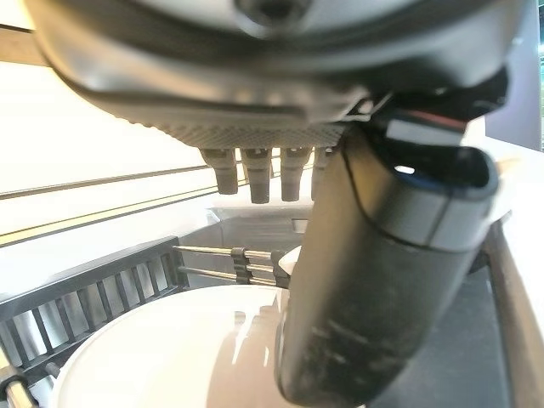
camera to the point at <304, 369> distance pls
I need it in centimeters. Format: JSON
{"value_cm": 7.9}
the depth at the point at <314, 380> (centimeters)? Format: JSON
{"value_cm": 7.8}
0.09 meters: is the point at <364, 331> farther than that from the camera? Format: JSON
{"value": false}
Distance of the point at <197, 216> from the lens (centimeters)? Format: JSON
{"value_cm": 44.1}
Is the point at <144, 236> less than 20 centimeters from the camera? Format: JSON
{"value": false}
